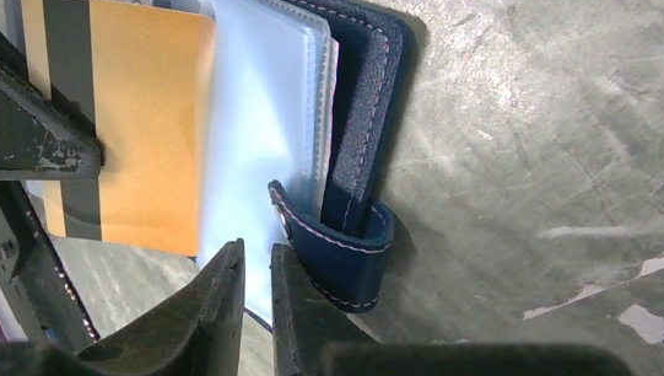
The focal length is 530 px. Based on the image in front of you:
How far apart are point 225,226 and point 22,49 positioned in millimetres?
87

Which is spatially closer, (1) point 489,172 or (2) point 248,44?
(1) point 489,172

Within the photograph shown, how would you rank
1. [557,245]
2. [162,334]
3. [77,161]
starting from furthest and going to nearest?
[77,161], [557,245], [162,334]

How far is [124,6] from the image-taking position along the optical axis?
13.9cm

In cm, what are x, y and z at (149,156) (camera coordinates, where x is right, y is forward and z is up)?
(-5.7, 16.2, 1.0)

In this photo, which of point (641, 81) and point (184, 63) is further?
point (184, 63)

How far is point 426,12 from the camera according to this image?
4.29 inches

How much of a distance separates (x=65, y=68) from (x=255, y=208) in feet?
0.226

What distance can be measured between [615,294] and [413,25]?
0.064 meters

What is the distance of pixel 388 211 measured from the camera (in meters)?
0.126

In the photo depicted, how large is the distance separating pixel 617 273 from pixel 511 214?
0.068ft

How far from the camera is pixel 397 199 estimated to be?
0.417 ft

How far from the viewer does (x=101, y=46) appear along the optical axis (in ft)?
0.475

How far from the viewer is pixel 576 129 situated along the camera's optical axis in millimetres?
98

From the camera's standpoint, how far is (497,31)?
101 mm

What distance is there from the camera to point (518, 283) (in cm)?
11.4

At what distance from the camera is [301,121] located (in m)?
0.128

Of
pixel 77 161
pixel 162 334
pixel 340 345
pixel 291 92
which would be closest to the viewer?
pixel 340 345

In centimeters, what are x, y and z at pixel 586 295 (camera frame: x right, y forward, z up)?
(4.8, 10.6, -2.0)

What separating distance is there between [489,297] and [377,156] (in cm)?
3.9

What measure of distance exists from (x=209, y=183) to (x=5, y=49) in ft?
0.234

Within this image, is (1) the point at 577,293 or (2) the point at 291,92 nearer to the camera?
(1) the point at 577,293

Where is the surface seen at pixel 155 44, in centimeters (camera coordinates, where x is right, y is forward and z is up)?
(-4.9, 14.4, 4.0)
